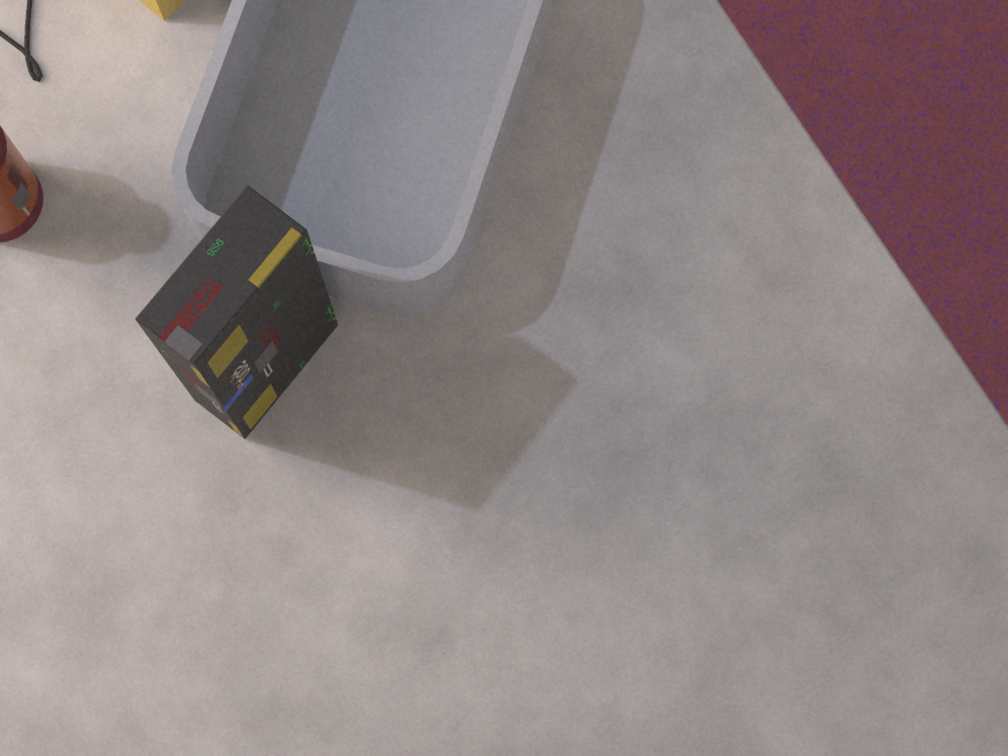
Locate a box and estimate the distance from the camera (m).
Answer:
(242, 312), 0.912 m

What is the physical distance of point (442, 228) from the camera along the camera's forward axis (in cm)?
110.6

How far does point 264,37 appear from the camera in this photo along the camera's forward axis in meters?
1.131

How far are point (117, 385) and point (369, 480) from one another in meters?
0.158

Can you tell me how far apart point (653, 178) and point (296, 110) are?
0.718 feet

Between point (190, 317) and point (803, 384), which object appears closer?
point (190, 317)

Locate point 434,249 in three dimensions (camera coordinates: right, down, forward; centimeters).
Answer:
(-4.1, -7.6, 110.3)

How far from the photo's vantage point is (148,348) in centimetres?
109.2

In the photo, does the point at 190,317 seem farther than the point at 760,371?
No

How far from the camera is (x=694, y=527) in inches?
42.06

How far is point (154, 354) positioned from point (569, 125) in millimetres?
283

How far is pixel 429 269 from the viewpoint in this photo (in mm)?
1029

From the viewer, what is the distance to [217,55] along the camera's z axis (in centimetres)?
105.7

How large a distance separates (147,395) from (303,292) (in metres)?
0.154

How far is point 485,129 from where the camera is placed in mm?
1048

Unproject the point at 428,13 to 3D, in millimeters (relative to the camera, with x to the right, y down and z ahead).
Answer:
(-46, -222, 1137)

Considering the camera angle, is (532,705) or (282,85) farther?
(282,85)

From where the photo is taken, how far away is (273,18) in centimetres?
113.6
